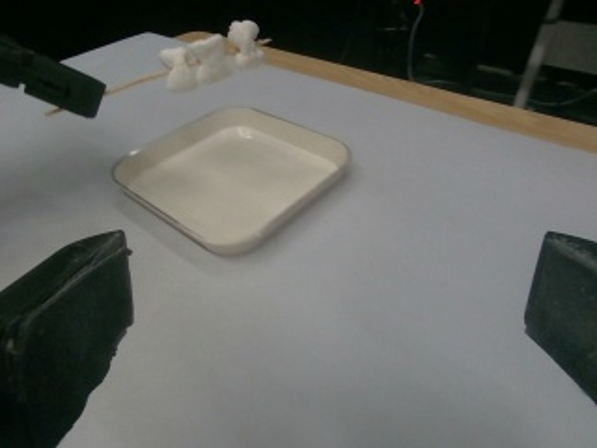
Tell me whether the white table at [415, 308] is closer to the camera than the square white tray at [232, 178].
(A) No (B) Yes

B

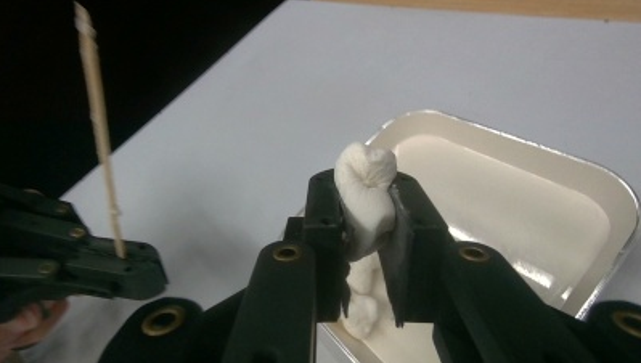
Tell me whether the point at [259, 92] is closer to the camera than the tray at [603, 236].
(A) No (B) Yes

A

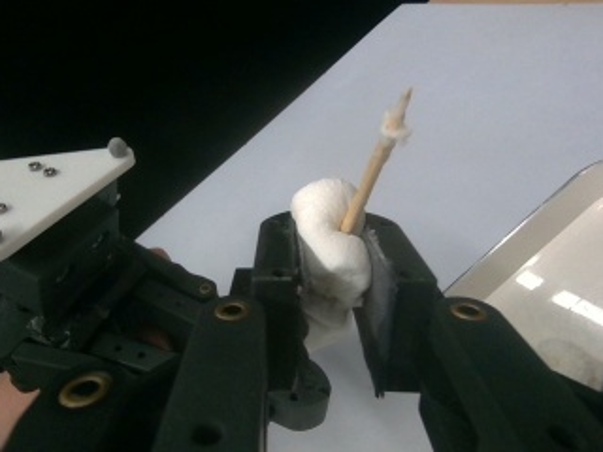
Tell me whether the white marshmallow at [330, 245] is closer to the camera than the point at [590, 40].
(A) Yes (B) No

A

